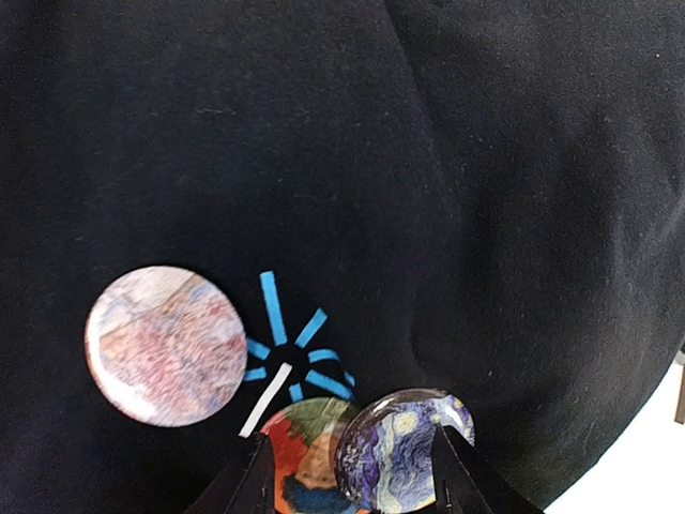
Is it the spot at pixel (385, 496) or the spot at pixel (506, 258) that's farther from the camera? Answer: the spot at pixel (506, 258)
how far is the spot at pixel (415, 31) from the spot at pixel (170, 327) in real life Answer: 11.0 cm
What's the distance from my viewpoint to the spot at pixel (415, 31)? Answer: 9.7 cm
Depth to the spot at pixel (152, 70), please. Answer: 7.8 cm
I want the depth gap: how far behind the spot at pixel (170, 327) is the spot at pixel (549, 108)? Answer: 3.1 cm
